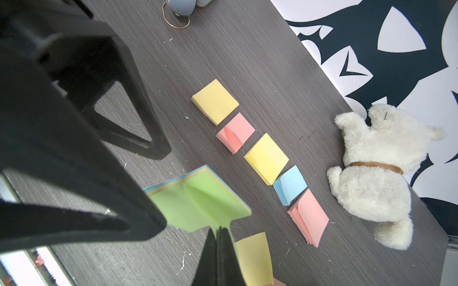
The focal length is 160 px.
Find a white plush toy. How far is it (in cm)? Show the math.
Location: (385, 148)
Edges: (361, 217), (396, 108)
Size in pixels = sqrt((396 - 361)^2 + (217 - 108)^2) = 114 px
Physical size ≈ 22.8 cm
Distance = focal length * physical size / size in pixels = 160 * 22.8 / 114 = 32.0 cm
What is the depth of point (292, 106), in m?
0.413
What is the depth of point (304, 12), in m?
0.476
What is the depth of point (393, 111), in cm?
33.8
